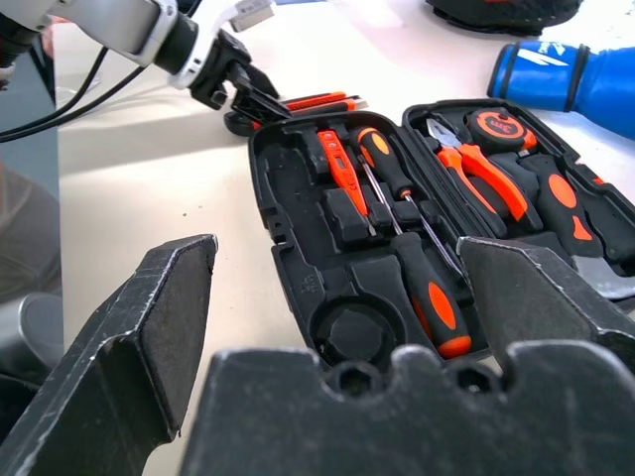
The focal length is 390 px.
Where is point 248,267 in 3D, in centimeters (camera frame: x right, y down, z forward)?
(-4.6, 2.2, 28.3)

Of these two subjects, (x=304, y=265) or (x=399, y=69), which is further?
(x=399, y=69)

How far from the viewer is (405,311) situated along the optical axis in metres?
0.246

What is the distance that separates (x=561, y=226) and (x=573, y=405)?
298mm

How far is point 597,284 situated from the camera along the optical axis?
10.37 inches

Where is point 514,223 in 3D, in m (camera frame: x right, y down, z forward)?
(0.160, -0.011, 0.307)

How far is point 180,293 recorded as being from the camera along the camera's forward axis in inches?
2.92

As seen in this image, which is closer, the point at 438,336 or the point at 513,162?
the point at 438,336

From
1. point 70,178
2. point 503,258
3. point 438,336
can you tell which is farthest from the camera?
point 70,178

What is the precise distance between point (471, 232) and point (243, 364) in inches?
10.51

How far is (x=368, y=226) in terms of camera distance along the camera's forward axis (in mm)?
292

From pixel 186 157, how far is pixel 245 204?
79mm

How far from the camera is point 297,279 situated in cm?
25.5

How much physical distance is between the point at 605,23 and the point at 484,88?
0.303m

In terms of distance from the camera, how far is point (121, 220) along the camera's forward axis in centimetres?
30.0

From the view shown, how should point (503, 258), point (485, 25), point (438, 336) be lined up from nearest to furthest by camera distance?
point (503, 258) → point (438, 336) → point (485, 25)

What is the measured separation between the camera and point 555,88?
42.3 centimetres

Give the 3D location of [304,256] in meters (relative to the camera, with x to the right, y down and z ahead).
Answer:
(-0.006, 0.014, 0.281)

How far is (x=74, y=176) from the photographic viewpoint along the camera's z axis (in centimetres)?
32.8

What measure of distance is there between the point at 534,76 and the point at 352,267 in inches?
13.26

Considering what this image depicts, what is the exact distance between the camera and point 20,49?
28.0cm

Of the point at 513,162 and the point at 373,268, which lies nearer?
the point at 373,268

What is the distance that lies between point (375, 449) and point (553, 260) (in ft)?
0.171
